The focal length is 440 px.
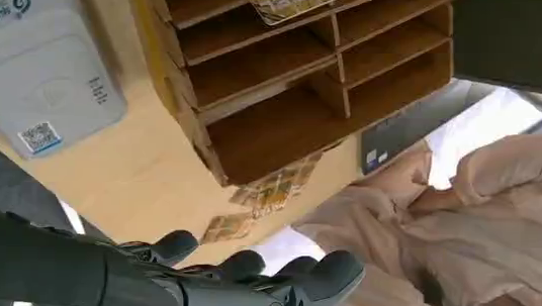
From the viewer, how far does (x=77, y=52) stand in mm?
273

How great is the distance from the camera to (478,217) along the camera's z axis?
3.134 ft

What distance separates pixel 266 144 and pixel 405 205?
799 mm

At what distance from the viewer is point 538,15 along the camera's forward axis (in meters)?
0.393

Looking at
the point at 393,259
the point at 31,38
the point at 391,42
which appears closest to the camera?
the point at 31,38

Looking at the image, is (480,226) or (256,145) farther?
(480,226)

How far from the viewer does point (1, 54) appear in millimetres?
247

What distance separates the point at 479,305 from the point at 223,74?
81.5cm

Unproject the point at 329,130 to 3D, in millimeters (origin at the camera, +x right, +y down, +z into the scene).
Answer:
(40, -16, 311)

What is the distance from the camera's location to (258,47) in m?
0.288

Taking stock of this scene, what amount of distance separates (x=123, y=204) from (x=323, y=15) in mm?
283

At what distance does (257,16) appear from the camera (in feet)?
0.863

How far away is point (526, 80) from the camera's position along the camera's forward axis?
31.5 cm

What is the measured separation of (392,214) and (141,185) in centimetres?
69.2

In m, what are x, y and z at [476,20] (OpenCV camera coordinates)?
(0.200, -0.130, 0.439)

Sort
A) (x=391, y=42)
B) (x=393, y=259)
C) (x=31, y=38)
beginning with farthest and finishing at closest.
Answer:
(x=393, y=259), (x=391, y=42), (x=31, y=38)

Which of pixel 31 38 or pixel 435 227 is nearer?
pixel 31 38

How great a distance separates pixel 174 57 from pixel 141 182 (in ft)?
0.727

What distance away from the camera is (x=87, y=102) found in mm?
300

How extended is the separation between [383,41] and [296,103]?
0.080 metres

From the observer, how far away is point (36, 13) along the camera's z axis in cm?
24.5

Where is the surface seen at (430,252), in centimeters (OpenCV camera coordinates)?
(33.2, 21.0, 94.0)
